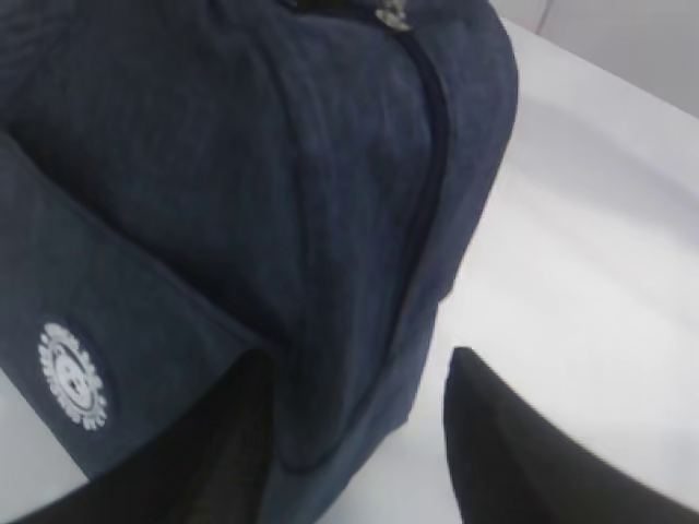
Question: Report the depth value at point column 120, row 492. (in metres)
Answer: That's 0.07 m.

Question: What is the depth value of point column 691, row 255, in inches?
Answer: Roughly 15 in from the viewpoint.

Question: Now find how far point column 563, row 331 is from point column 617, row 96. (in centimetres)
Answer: Estimated: 37 cm.

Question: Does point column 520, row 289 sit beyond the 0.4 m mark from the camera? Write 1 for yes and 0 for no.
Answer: 0

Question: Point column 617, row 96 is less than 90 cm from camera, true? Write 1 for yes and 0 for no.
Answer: 1

